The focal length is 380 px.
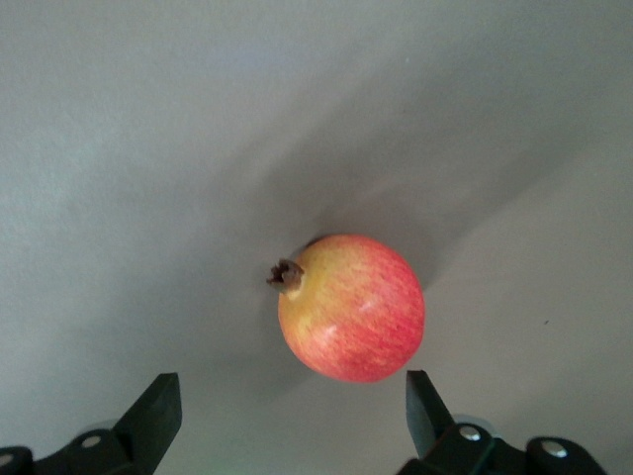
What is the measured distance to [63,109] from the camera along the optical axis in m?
0.183

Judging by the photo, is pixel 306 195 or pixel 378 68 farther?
pixel 306 195

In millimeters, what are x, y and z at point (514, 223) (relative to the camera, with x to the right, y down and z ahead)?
(122, -10, 238)

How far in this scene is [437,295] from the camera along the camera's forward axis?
0.257 metres

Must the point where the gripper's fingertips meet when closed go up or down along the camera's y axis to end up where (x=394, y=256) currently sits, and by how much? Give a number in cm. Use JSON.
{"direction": "up", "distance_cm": 5.1}

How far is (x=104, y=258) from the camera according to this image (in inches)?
8.65

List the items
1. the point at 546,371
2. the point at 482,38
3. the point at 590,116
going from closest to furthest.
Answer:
the point at 482,38
the point at 590,116
the point at 546,371

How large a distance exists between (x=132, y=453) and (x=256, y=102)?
0.510ft

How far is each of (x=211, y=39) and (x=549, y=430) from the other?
1.309 ft

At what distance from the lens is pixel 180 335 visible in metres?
0.249

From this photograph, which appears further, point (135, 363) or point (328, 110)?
point (135, 363)

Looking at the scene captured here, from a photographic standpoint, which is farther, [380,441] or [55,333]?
[380,441]

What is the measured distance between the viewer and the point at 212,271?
230 millimetres

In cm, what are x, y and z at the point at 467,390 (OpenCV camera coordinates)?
(11.8, 12.1, 30.3)

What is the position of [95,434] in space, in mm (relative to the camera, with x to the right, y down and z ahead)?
(-62, 54, 105)

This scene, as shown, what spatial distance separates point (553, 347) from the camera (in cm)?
29.3

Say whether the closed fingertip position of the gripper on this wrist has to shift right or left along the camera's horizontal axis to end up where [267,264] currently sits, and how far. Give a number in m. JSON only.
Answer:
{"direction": "left", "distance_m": 0.020}

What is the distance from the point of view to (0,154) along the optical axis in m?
0.189

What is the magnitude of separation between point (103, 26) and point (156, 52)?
24 mm

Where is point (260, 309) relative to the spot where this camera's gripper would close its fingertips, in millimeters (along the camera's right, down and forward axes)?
(-27, -15, 83)

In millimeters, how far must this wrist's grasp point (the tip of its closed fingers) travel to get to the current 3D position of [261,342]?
100

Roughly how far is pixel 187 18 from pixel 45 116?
84 millimetres

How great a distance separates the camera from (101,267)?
222mm

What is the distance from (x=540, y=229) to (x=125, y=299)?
0.864ft

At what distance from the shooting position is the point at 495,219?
0.234 meters

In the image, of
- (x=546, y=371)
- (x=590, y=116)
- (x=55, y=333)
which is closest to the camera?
(x=590, y=116)

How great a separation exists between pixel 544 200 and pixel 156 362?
0.271 metres
